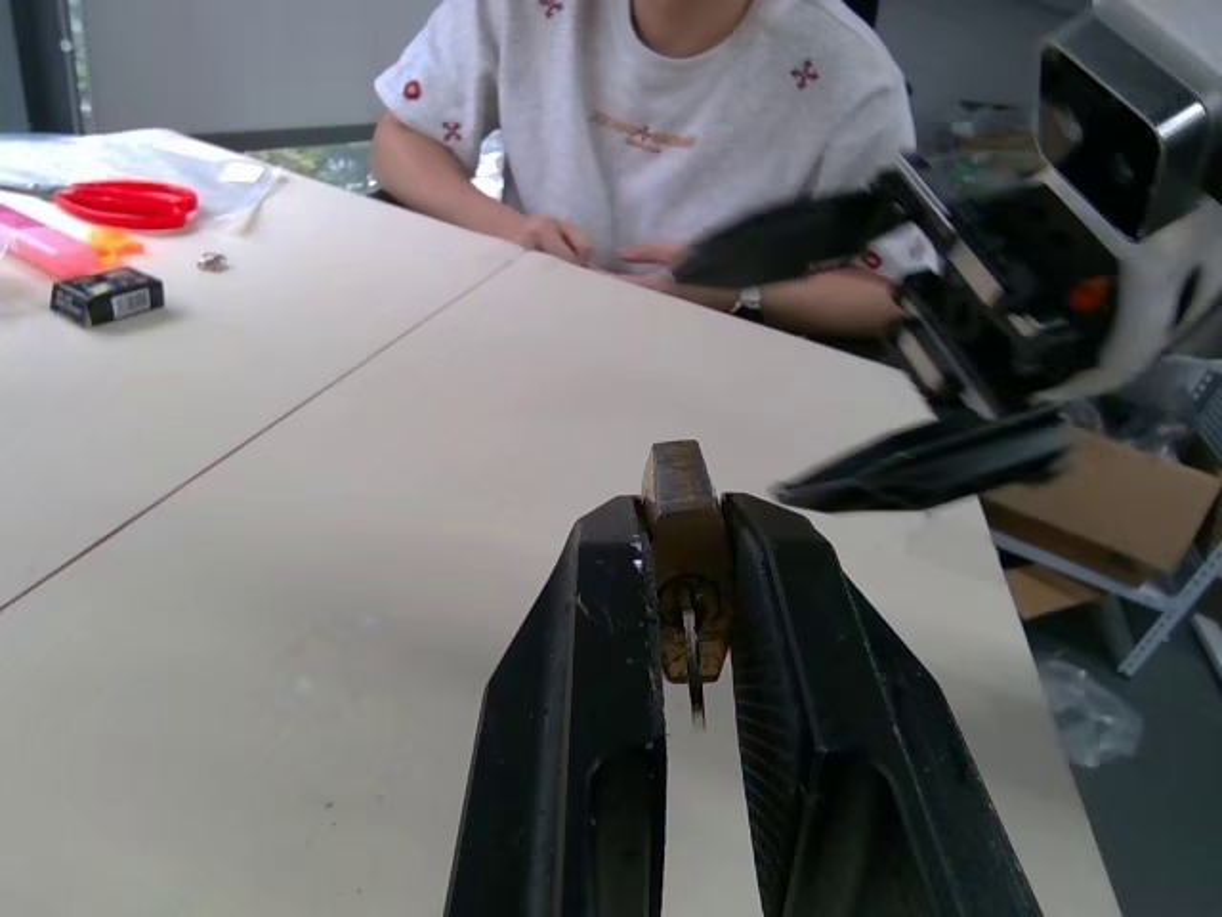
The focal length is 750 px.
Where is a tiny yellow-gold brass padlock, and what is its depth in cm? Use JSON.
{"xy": [684, 556], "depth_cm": 9.0}
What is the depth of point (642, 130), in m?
0.750
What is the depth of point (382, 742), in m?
0.223
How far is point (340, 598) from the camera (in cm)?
26.6
